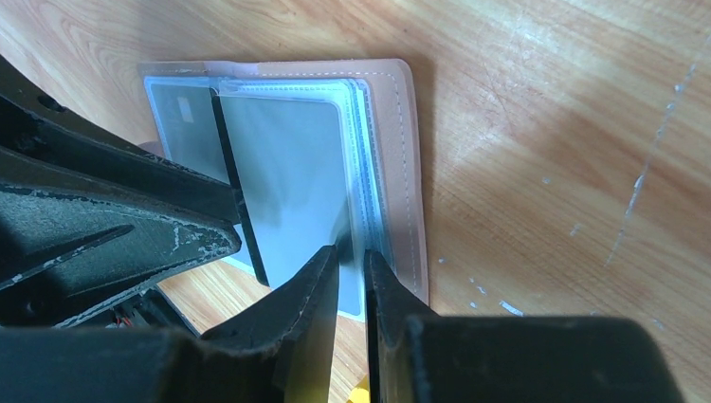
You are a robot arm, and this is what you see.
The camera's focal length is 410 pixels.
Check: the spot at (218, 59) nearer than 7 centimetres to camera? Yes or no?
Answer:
No.
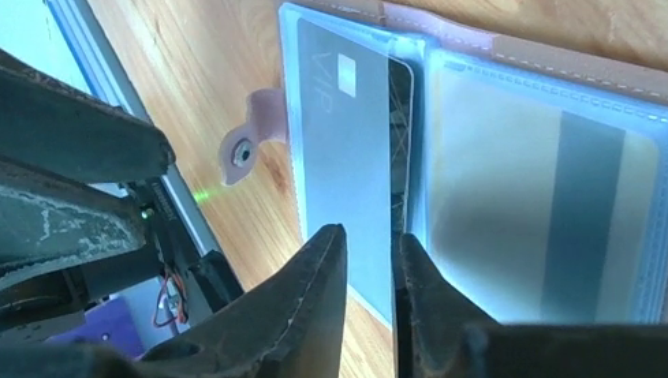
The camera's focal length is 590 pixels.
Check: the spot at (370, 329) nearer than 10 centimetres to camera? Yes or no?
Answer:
No.
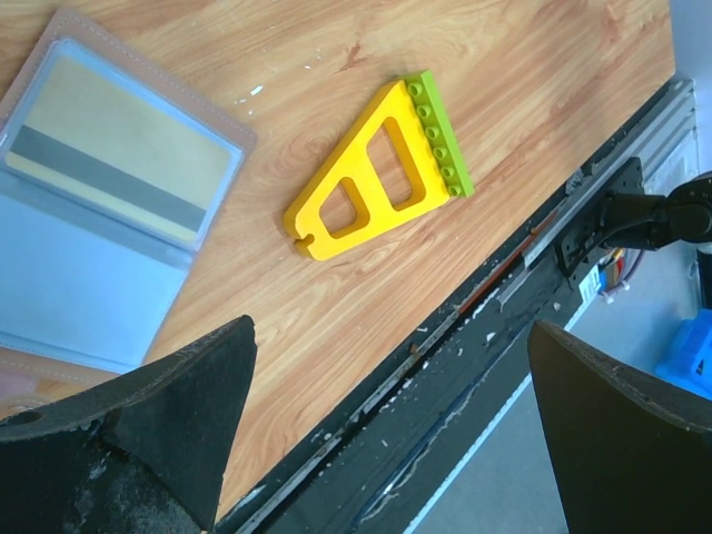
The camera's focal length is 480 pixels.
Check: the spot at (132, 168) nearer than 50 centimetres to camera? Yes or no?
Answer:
Yes.
